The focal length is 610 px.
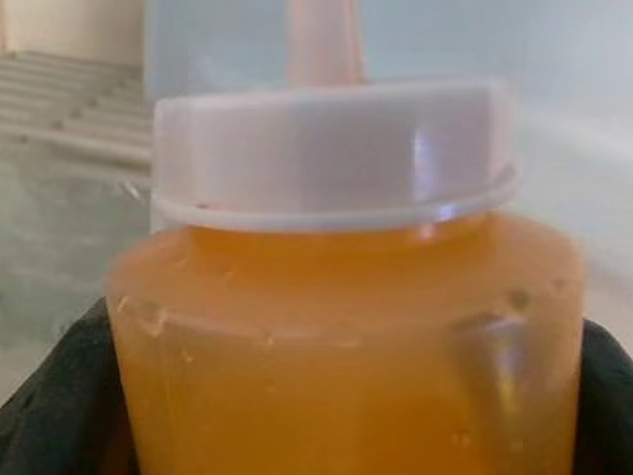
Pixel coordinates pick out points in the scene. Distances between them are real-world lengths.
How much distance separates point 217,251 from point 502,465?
36 millimetres

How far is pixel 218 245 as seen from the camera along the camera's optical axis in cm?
6.4

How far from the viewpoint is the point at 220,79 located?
22.1 cm

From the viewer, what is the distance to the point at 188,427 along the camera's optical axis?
2.33 inches

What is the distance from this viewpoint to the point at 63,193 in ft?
1.653

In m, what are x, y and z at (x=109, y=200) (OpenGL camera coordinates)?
(-0.174, 0.031, -0.499)

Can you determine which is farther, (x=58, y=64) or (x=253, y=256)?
(x=58, y=64)

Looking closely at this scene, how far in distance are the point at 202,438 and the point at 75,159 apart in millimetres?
459

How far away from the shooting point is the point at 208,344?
0.057 meters

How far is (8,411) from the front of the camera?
0.199ft

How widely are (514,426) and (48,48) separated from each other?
746 millimetres

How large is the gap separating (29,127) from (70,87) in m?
0.122

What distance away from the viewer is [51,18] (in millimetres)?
674

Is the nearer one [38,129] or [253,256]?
[253,256]

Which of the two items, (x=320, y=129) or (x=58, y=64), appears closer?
(x=320, y=129)

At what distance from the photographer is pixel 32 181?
502mm

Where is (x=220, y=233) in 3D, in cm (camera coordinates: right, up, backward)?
(-1.0, 0.0, -6.4)
